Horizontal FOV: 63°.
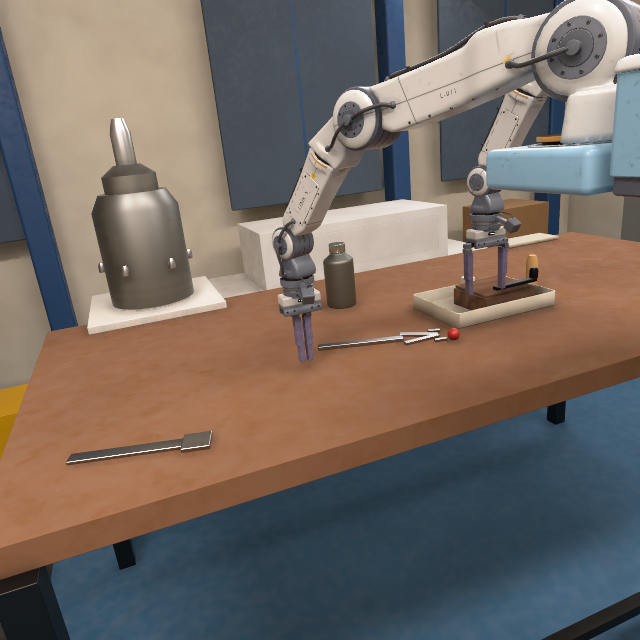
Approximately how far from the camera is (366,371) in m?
1.08

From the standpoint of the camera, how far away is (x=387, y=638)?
1.47 m

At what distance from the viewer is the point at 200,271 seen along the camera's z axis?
3.68 m

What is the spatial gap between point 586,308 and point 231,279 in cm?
242.8

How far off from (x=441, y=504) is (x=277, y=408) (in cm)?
124.9

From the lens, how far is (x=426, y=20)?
3.77m

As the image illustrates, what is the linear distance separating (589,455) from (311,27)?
9.488ft

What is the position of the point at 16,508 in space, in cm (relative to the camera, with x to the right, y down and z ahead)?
(-43.8, 27.2, 75.8)

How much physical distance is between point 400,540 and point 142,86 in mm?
2964

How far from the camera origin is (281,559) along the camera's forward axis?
5.853 feet

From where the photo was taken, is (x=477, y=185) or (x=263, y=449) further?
(x=477, y=185)

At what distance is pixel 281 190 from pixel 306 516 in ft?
7.30

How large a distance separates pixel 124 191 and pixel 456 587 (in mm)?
1554

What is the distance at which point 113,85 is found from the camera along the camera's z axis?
3.19 m

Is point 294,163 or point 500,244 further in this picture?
point 294,163

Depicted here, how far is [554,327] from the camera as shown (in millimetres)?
1210

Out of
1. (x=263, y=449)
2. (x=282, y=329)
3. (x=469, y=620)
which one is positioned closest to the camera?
(x=263, y=449)

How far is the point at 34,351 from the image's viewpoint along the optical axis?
343.1cm

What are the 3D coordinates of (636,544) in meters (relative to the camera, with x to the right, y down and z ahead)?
(1.023, 0.726, 1.697)

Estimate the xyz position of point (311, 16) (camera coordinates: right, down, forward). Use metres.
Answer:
(-0.053, -1.894, 3.276)

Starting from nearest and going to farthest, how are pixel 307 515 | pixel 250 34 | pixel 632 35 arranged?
pixel 632 35
pixel 307 515
pixel 250 34

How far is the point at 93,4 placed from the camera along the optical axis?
3041 mm

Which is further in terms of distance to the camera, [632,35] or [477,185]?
[477,185]
